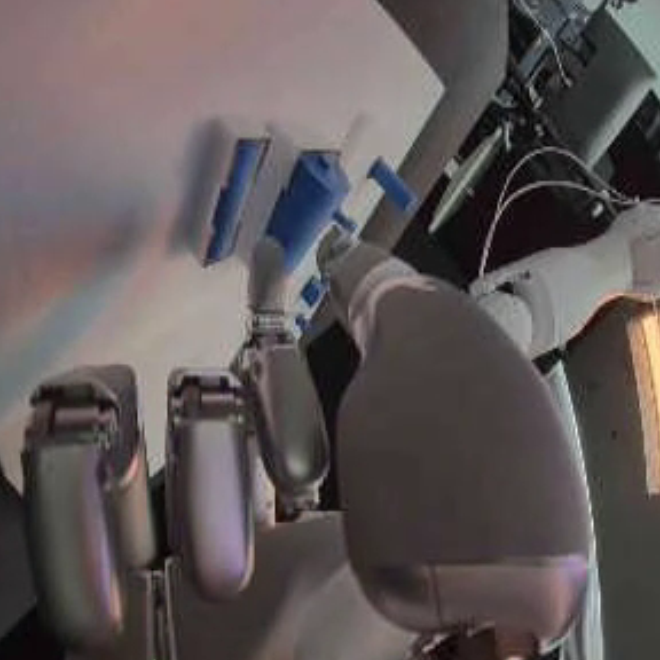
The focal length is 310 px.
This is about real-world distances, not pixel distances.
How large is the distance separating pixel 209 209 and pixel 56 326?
7.9 cm

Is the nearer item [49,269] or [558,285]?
[49,269]

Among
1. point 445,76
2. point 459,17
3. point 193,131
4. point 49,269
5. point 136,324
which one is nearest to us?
point 49,269

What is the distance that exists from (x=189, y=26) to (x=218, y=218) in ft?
0.218

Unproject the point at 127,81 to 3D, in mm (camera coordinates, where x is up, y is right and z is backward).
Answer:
(58, -58, -67)

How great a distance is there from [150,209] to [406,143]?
0.270 meters

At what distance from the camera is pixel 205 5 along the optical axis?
0.229 ft

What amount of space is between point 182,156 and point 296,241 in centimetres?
6.8

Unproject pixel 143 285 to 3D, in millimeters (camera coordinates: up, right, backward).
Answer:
(17, -86, -126)

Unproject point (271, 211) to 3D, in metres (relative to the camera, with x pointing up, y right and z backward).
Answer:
(0.048, -0.029, -0.150)

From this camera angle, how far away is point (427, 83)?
23.6 cm

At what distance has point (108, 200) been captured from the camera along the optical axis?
8.6cm

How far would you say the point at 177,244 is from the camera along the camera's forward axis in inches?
5.11

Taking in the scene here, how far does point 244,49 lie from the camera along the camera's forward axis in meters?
0.091

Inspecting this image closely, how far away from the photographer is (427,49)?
19.3cm

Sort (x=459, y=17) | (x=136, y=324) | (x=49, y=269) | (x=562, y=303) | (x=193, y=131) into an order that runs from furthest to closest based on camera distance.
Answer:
(x=562, y=303) > (x=459, y=17) > (x=136, y=324) > (x=193, y=131) > (x=49, y=269)

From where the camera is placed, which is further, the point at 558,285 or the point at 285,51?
the point at 558,285

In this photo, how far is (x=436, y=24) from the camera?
0.177m

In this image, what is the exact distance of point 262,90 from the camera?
11.2 centimetres

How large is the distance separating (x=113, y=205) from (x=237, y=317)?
15.2 centimetres

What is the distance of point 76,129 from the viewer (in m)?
0.062

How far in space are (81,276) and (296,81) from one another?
0.366 feet

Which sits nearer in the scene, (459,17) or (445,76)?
(459,17)
